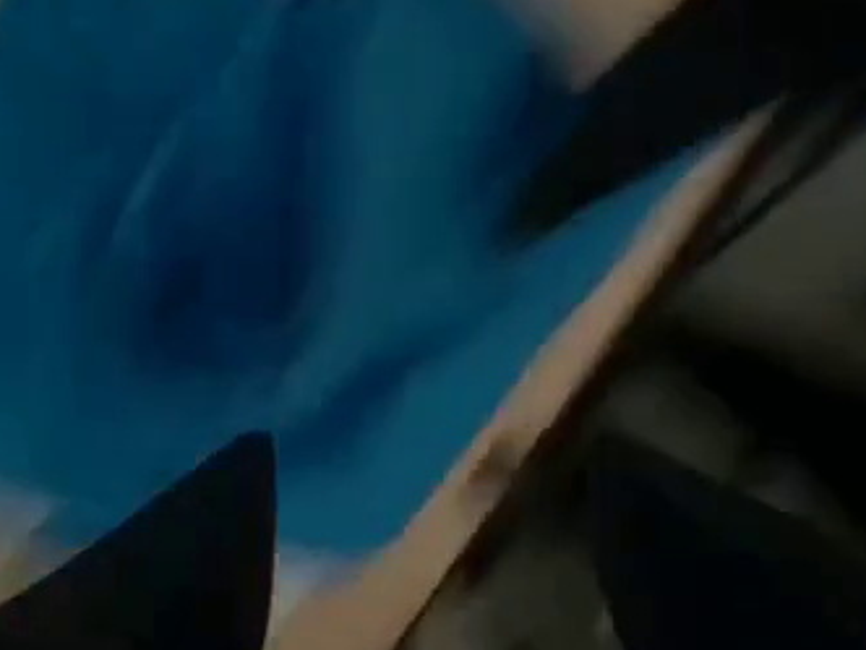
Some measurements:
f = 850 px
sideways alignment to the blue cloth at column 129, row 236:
Left: 0.091 m
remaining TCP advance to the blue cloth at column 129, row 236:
0.176 m
